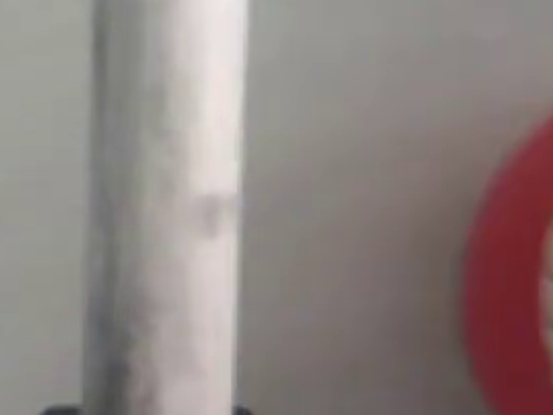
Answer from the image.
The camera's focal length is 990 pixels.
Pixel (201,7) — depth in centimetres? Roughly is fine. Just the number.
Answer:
8
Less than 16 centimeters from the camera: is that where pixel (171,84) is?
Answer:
Yes.
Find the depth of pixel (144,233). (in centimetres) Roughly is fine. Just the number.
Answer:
8
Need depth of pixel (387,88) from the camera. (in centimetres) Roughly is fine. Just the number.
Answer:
35
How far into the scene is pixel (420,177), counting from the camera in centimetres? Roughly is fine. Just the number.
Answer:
35
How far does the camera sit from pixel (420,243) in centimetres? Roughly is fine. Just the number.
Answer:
34
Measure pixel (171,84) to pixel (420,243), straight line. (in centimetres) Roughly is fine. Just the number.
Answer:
27
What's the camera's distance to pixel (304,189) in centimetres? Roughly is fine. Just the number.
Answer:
34
